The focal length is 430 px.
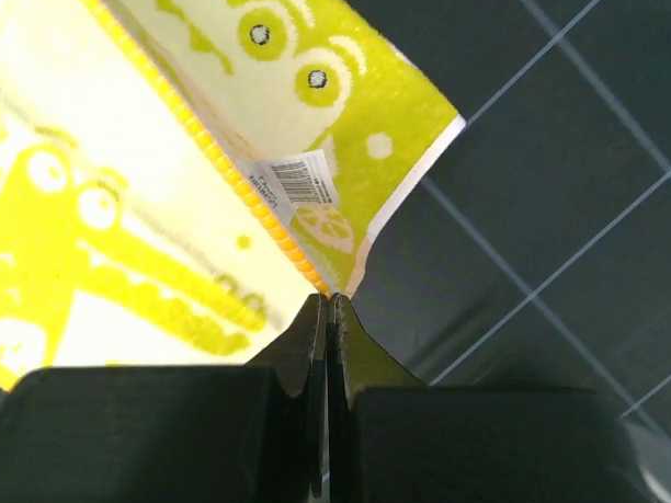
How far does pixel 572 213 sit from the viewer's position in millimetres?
255

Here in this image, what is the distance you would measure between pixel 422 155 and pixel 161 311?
0.181m

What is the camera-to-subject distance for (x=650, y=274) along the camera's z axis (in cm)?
26.1

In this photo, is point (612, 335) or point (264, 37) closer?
point (264, 37)

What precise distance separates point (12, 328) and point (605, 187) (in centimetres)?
37.4

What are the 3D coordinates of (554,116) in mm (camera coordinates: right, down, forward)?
(126, -78, 246)

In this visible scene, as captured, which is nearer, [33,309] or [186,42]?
[186,42]

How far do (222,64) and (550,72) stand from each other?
0.184 m

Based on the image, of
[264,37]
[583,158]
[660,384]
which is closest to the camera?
[264,37]

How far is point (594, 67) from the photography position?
0.242 metres

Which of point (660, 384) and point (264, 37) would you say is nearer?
point (264, 37)

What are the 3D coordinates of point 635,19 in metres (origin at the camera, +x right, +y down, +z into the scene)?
(0.167, -0.130, 0.238)

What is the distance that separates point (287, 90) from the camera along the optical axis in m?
0.233

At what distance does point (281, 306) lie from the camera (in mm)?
264

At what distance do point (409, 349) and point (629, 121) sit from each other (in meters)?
0.186

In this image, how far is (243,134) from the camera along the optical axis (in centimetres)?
23.2

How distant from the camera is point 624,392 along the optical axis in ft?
0.897

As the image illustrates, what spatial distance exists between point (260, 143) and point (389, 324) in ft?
0.434

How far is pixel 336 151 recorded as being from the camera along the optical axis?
23.2cm

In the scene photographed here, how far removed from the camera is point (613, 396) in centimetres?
27.4

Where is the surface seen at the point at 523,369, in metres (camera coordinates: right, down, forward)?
(0.119, 0.075, 0.271)

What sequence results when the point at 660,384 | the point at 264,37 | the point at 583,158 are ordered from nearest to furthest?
the point at 264,37, the point at 583,158, the point at 660,384

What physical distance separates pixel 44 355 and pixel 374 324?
0.210 meters
